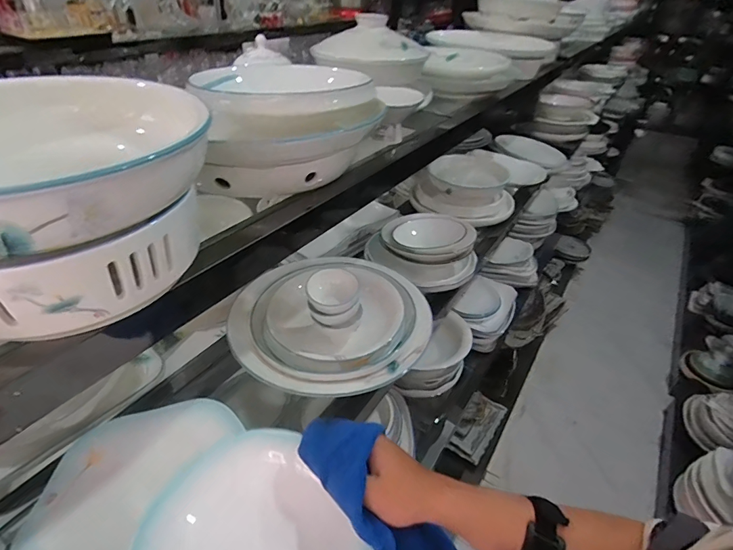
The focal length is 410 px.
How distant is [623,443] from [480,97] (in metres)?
1.663

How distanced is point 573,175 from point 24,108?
7.091ft

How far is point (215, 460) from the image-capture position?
1.388ft

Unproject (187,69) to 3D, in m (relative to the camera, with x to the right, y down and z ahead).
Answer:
(-0.910, -1.043, 2.101)

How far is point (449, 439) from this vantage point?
5.108 feet

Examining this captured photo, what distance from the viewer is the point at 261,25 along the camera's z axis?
250.9 cm

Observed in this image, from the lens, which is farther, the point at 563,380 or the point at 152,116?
the point at 563,380

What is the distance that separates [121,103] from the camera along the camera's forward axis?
420 millimetres

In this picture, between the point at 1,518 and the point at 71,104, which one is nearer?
the point at 71,104

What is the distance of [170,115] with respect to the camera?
43.0 centimetres

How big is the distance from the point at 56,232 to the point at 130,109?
0.210 m

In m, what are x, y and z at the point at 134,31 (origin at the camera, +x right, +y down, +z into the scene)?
(-1.078, -1.130, 1.923)

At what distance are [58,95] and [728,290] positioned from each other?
2.689m

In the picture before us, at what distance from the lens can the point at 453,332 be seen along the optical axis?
3.836 feet

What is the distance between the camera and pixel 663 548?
34.7 cm

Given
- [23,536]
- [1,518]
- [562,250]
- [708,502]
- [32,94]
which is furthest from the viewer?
[562,250]

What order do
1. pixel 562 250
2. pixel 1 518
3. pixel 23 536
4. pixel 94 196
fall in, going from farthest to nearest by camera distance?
pixel 562 250 > pixel 1 518 > pixel 23 536 > pixel 94 196

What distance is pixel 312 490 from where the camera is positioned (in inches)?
17.28

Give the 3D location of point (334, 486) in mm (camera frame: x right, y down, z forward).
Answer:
(-32, 209, 408)

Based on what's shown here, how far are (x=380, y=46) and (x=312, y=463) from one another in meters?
0.797

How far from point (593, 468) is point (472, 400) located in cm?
62.0

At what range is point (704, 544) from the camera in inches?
12.45
